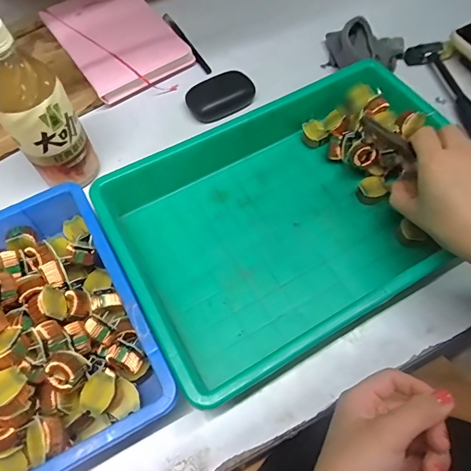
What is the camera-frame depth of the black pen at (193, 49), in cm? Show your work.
Edges: (164, 14), (211, 73)
Real size parallel to the image plane ≈ 11.2 cm
Size in pixels = sqrt((211 - 164)^2 + (73 - 14)^2) = 75 px
Focal length ≈ 370 px
Depth = focal length * real size / size in pixels = 370 * 11.2 / 75 = 55.3 cm
